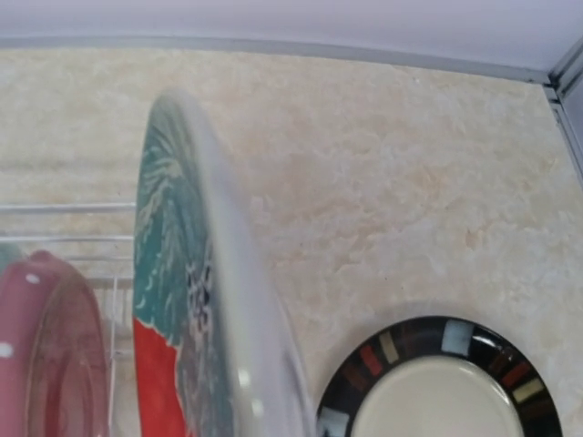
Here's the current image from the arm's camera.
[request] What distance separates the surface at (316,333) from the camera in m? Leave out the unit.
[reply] 0.39
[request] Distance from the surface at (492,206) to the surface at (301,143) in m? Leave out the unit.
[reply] 0.22
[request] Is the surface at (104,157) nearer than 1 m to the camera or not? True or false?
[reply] true
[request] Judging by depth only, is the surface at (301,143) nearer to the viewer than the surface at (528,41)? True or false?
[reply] true
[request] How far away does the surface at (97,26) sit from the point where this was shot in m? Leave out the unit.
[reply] 0.52
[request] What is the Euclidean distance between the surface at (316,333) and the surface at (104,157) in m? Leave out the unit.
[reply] 0.26
